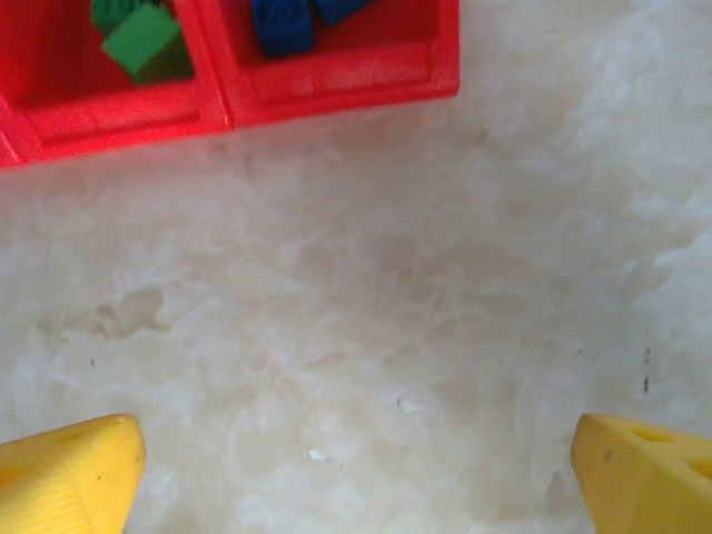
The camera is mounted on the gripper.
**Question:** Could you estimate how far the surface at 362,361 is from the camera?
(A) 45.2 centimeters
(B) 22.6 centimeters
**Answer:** (B) 22.6 centimeters

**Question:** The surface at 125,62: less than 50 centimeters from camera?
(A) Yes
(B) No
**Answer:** (A) Yes

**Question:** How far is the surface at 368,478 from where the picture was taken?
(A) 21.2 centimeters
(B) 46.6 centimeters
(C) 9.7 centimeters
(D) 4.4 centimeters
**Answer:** (A) 21.2 centimeters

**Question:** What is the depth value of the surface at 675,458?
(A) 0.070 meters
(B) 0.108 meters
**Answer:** (A) 0.070 meters

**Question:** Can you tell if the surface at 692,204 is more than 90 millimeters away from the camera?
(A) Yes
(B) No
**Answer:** (A) Yes

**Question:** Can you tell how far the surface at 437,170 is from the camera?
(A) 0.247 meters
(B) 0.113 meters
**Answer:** (A) 0.247 meters

